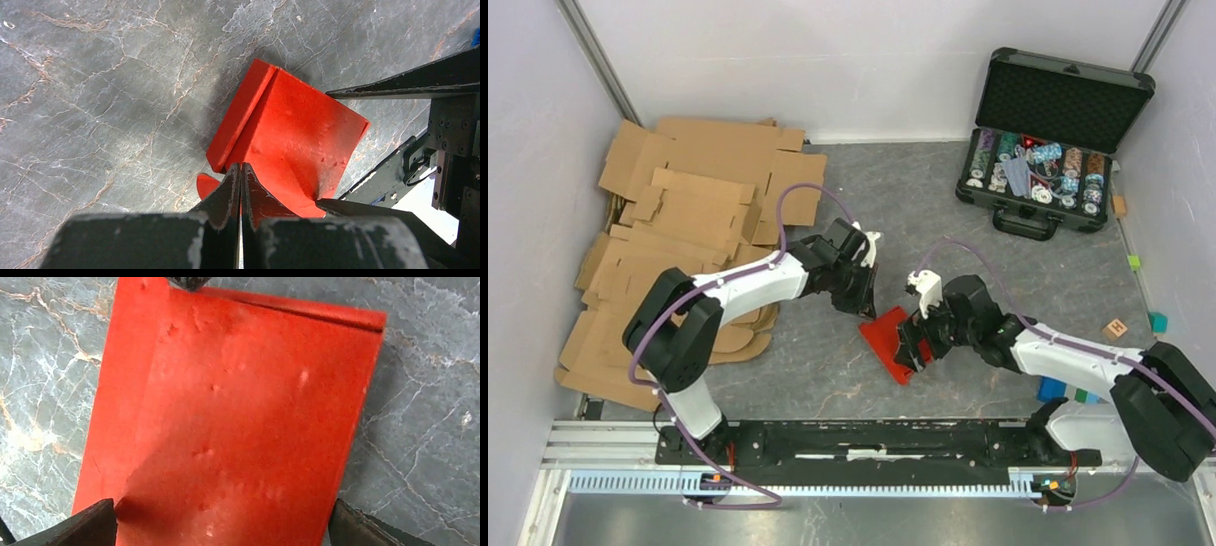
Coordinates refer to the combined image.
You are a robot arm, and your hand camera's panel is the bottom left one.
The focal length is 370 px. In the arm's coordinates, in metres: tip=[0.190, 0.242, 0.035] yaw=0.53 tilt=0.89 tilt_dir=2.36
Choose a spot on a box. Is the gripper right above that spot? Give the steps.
Box: at (233, 447)
Where the gripper would land: (222, 505)
Error right in the image ~ 0.007 m
Error up in the image ~ 0.024 m
Image right, in the arm's axes = (cos(yaw), sin(yaw)) = (cos(0.53), sin(0.53)) = (0.863, 0.506)
Image up, in the arm's axes = (-sin(yaw), cos(yaw)) = (-0.506, 0.863)
Move = error right * image right + error up * image up = 0.007 * (0.863, 0.506) + 0.024 * (-0.506, 0.863) = (-0.006, 0.024) m
Goal = tip + move = (0.190, 0.242) + (-0.006, 0.024) = (0.184, 0.266) m
Length of the move = sqrt((-0.006)**2 + 0.024**2) = 0.025 m
Lined up (within 0.02 m)? 0.025 >= 0.02, so no
